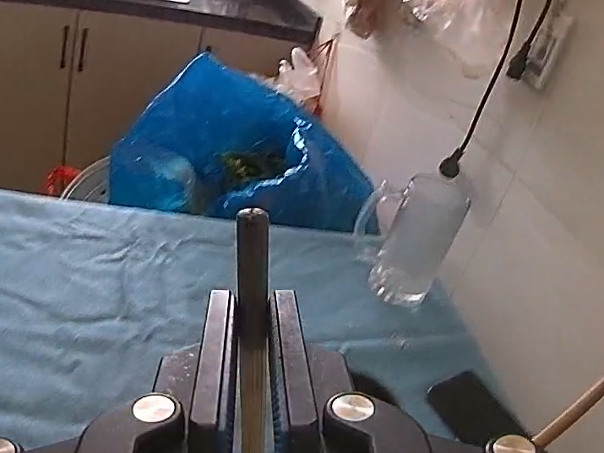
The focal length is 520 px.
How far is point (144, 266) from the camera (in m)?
0.57
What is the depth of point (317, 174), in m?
0.79
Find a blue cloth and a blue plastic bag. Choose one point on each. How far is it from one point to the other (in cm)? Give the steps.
Blue cloth: pixel (2, 313), depth ≈ 44.8 cm
Blue plastic bag: pixel (213, 111), depth ≈ 89.7 cm
Difference in the image plane ≈ 29.8 cm
Depth difference = 89.7 - 44.8 = 44.9 cm
Straight-line distance = sqrt(difference in the image plane^2 + depth difference^2) = sqrt(29.8^2 + 44.9^2) = 53.9 cm
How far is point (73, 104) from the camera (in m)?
1.51
